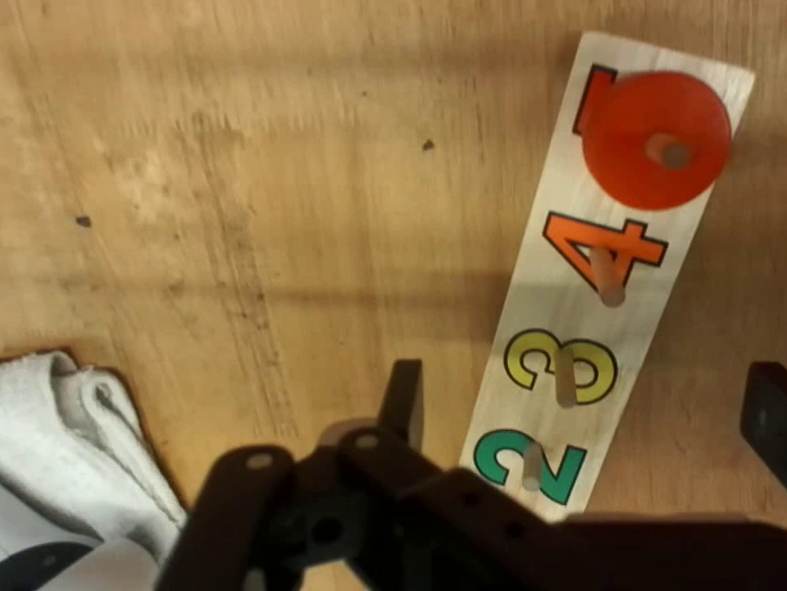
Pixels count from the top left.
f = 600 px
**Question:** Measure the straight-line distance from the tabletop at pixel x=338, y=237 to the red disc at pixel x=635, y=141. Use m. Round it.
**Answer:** 0.11

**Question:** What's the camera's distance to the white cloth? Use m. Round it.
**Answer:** 0.25

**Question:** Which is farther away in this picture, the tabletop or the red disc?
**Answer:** tabletop

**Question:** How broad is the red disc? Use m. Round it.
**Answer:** 0.04

